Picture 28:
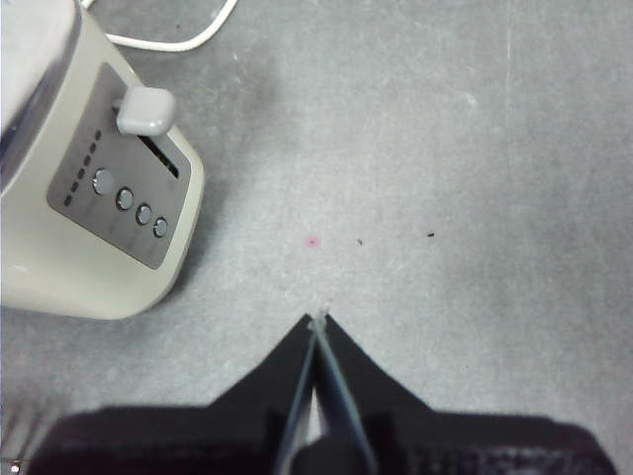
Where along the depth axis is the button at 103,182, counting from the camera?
Approx. 23.5 centimetres.

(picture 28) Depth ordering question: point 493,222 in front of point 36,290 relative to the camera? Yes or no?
No.

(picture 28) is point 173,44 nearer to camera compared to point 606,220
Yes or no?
No.

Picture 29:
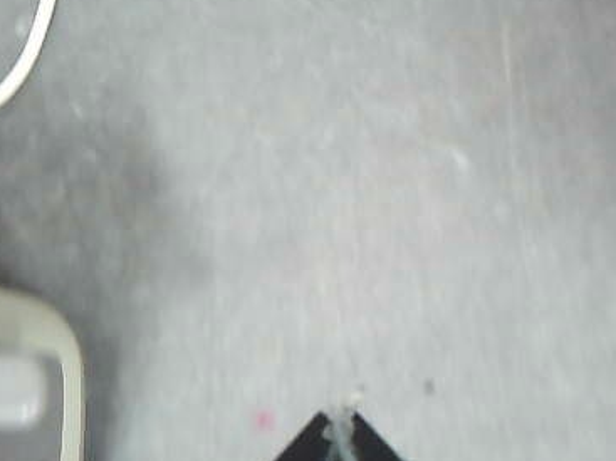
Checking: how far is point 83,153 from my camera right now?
Approx. 43.9 centimetres.

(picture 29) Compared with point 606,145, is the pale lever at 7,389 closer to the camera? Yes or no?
Yes.

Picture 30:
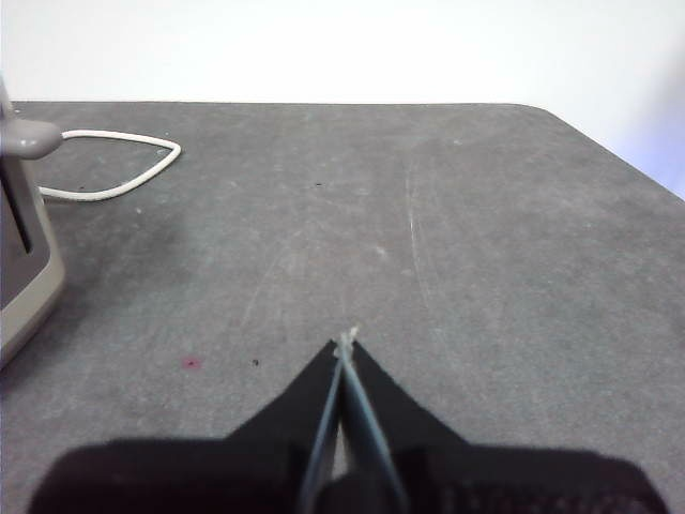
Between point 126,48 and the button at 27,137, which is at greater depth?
Point 126,48.

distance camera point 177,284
Approx. 34.1 centimetres.

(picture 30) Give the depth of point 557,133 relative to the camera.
Approx. 66.1 centimetres.

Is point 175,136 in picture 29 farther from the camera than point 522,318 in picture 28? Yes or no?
Yes.

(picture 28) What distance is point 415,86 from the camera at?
Approx. 38.0 centimetres.

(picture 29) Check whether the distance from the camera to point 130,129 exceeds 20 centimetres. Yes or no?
Yes.

